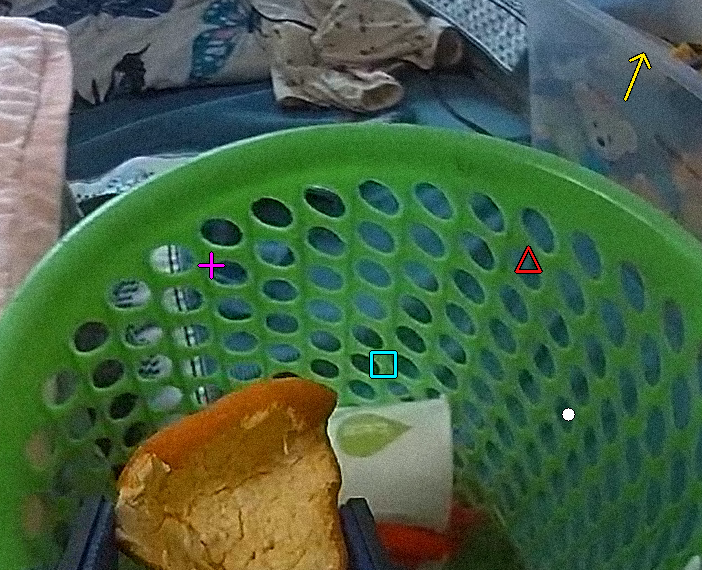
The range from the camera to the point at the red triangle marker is 0.288 m.
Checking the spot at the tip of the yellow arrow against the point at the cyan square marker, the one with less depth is the point at the cyan square marker.
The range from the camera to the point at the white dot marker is 0.307 m.
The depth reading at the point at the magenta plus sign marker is 0.280 m.
